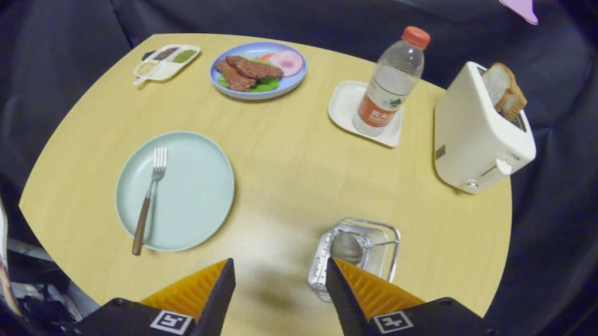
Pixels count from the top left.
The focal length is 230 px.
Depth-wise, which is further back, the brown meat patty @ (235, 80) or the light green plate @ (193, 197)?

The brown meat patty is further away.

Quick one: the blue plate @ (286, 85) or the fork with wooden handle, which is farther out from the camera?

The blue plate is farther.

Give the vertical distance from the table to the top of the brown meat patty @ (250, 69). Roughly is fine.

Its top is 4 cm up.

